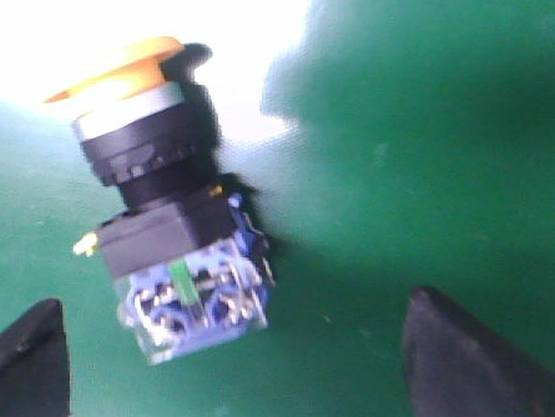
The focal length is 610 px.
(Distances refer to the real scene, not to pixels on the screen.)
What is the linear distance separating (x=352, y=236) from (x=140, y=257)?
6.1cm

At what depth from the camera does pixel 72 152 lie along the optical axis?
174 millimetres

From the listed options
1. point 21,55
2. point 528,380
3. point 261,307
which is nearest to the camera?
point 528,380

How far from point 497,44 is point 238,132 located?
0.231 feet

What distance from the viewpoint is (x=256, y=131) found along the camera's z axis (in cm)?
16.9

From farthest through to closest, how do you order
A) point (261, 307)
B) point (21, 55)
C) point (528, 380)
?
1. point (21, 55)
2. point (261, 307)
3. point (528, 380)

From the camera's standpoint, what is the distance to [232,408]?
0.185 meters

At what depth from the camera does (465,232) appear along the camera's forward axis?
0.170 metres

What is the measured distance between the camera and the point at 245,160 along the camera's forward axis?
17.1cm

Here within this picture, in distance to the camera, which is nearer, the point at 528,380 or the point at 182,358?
the point at 528,380

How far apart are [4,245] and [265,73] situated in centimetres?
9.4

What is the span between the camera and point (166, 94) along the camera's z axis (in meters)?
0.143

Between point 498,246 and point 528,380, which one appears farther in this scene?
point 498,246

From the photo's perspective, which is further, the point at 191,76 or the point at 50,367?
the point at 191,76

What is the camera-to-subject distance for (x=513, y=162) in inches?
6.52

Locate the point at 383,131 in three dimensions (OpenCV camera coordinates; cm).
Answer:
(2.8, -2.1, 16.7)

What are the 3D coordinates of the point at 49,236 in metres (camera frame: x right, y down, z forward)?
(-0.068, 0.008, 0.180)

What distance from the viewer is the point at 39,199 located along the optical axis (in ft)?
0.583

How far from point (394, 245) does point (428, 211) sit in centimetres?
1.3

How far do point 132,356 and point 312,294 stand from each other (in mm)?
58

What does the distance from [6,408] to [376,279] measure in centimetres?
11.1

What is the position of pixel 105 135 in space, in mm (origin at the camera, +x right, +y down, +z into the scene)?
(-40, -17, 139)

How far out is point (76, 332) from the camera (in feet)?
0.607
